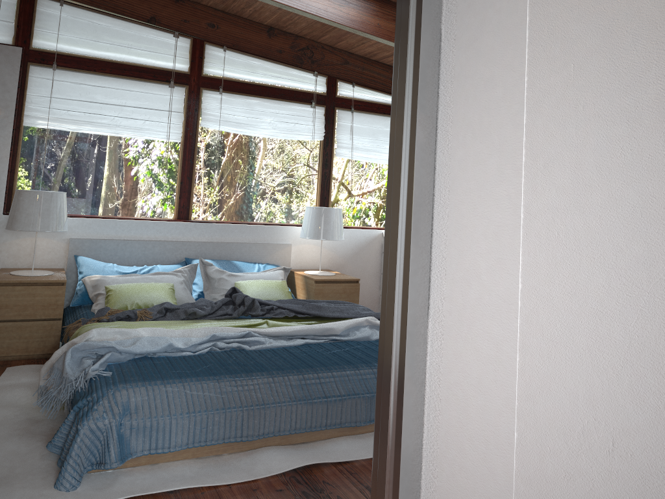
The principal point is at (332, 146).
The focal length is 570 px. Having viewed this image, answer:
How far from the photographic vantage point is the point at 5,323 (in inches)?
144

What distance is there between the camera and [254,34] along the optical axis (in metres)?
5.41

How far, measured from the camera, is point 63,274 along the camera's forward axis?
13.4ft

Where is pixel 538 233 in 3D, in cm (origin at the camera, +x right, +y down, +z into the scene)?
(31, 13, 86)

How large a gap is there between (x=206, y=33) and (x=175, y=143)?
1.06 metres

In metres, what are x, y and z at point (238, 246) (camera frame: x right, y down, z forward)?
(-0.83, 0.88, 5.00)

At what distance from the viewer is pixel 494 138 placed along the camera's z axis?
38.1 inches

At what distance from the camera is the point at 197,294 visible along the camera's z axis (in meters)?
4.47

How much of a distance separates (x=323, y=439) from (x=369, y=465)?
0.29 m

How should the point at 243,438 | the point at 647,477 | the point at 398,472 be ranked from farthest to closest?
the point at 243,438
the point at 398,472
the point at 647,477

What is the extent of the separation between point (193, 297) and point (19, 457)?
2131 mm

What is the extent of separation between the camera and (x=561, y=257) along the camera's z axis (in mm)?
820

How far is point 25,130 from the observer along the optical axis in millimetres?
4471

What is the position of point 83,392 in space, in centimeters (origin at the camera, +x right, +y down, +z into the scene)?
(-112, 111, 255)

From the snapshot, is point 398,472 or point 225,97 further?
point 225,97

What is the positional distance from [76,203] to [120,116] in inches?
30.9

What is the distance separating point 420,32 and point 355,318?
115 inches

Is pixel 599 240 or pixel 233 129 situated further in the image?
pixel 233 129

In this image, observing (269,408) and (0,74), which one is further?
(0,74)

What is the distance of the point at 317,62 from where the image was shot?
18.7 ft

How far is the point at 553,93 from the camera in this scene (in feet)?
2.83

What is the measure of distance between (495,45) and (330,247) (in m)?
4.62

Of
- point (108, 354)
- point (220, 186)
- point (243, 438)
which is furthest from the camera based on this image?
point (220, 186)
